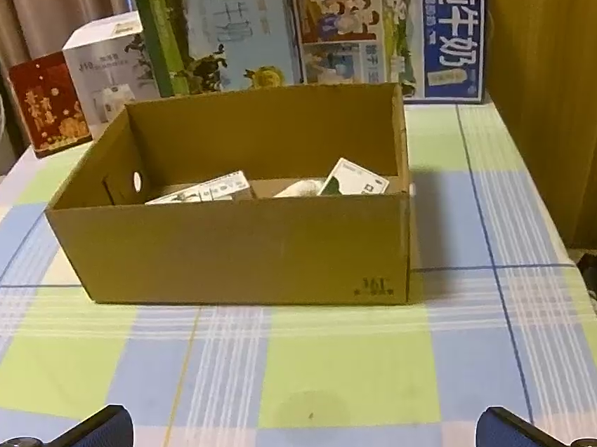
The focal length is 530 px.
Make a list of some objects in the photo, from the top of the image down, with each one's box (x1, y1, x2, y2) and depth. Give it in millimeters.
1. small white box: [63, 12, 159, 124]; 689 mm
2. open brown cardboard box: [46, 85, 410, 305]; 454 mm
3. small white box: [320, 157, 388, 195]; 509 mm
4. small white box: [146, 171, 253, 204]; 611 mm

